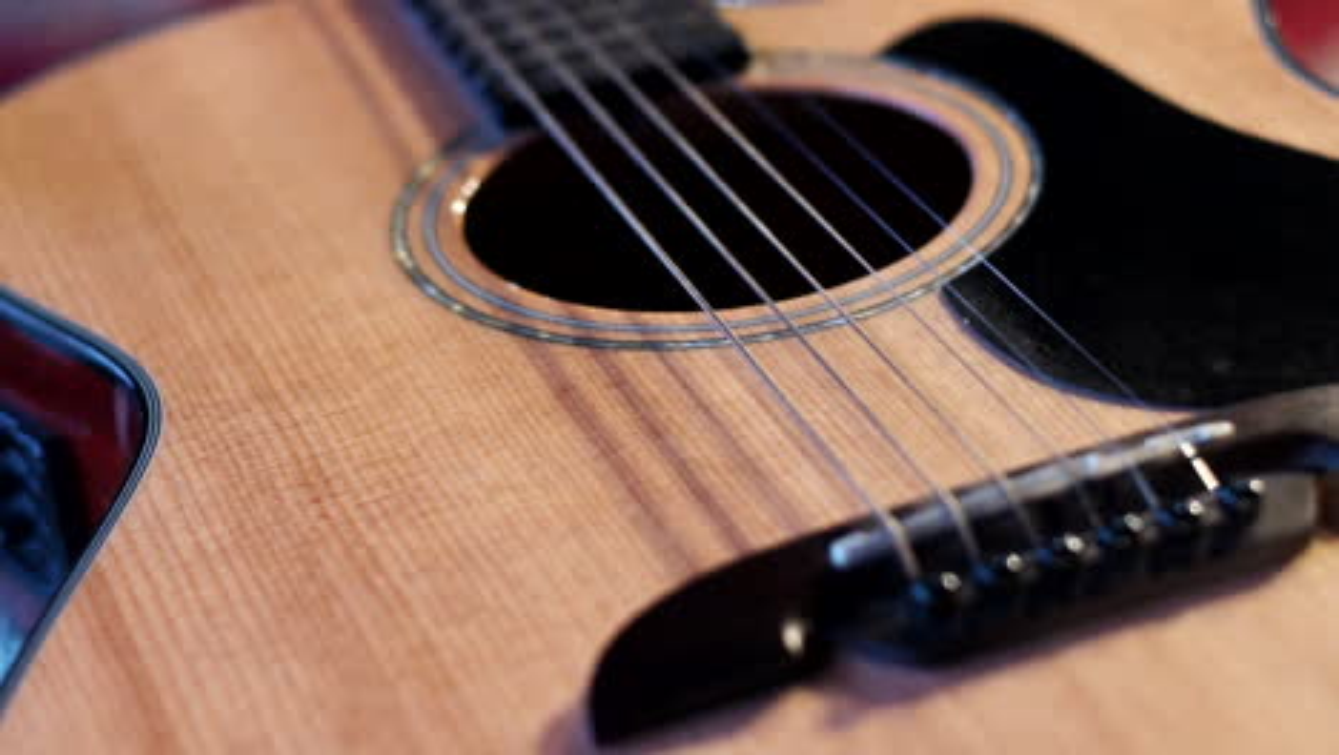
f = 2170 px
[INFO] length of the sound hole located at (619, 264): 10 cm
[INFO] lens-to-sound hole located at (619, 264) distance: 42 cm
